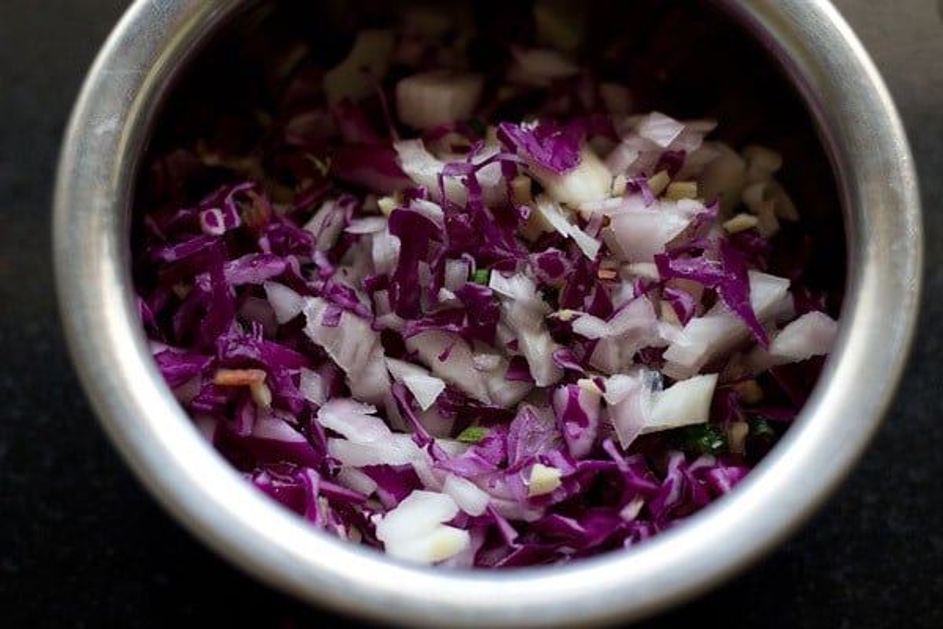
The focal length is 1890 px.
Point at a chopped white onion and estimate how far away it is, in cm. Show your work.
Pixel: (421, 529)
Edge pixels: (376, 529), (467, 532)
Size in pixels = √((467 - 376)² + (532 - 529)²) = 91 px
Physical size ≈ 1.3 cm
Depth = focal length · physical size / size in pixels = 1890 · 1.3 / 91 = 27.0 cm
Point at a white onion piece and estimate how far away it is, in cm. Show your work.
Pixel: (722, 327)
Edge pixels: (665, 371), (785, 279)
Size in pixels = √((785 - 665)² + (371 - 279)²) = 151 px
Physical size ≈ 2.3 cm
Depth = focal length · physical size / size in pixels = 1890 · 2.3 / 151 = 28.8 cm
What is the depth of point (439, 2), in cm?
32.6
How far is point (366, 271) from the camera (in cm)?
30.5
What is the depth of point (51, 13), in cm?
33.8
